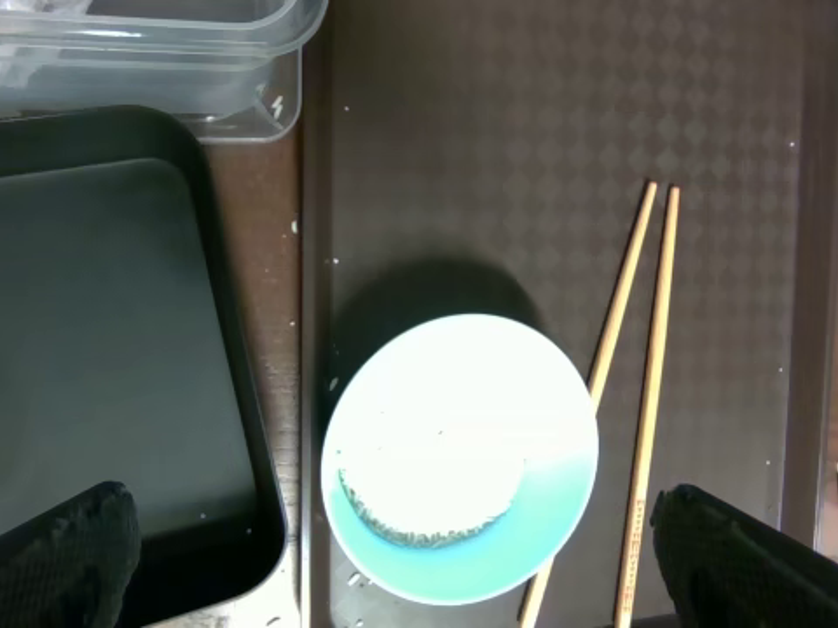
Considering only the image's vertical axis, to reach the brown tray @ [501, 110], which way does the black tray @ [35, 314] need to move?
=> up
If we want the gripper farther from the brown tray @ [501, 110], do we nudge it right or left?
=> left
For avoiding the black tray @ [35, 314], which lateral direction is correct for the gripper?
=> right
